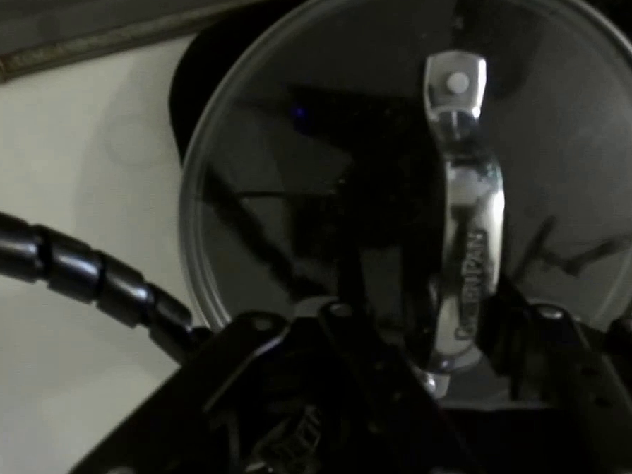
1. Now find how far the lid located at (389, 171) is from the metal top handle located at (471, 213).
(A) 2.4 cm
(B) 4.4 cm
B
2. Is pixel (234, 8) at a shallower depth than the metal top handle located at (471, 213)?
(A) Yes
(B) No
B
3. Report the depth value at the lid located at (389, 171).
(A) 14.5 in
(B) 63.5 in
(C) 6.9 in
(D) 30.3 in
C
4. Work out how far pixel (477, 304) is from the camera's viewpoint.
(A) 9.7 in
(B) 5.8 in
B
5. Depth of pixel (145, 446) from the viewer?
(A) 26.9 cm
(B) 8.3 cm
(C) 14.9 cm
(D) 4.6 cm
B
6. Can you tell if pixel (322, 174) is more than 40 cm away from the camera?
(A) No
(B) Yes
A
